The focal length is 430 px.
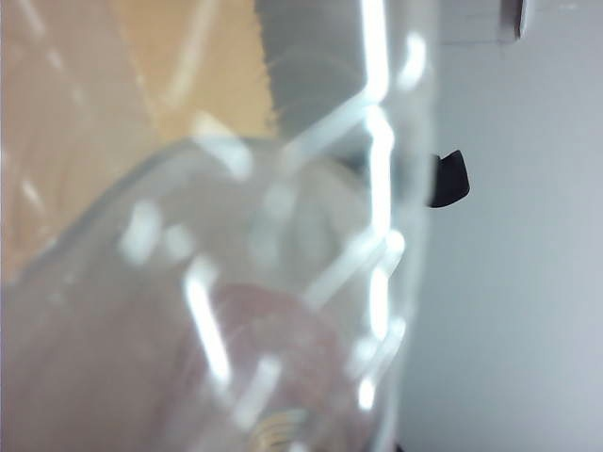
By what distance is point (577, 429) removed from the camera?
168.6cm

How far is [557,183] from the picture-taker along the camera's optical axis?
1.591m

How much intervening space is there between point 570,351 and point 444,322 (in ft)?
1.530

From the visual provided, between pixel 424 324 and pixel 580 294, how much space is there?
1.913ft

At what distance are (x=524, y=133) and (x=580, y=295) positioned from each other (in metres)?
0.640

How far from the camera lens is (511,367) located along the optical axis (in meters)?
1.711

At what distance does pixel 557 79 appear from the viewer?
1568 millimetres

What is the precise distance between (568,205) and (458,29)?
2.571 feet

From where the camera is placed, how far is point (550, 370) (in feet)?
5.482

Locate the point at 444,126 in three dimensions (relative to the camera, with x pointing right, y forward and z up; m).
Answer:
(0.543, 1.701, 0.388)

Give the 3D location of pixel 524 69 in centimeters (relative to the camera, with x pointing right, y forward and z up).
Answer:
(80.8, 160.0, 57.8)

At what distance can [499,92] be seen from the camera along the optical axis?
1631 mm

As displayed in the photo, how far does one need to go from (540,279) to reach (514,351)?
0.307 metres

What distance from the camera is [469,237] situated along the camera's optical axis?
169.9cm

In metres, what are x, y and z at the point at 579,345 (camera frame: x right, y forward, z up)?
(1.033, 1.627, -0.456)

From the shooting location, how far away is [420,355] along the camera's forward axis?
71.14 inches

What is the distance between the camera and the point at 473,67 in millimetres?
1653

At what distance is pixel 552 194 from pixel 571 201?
6.7cm
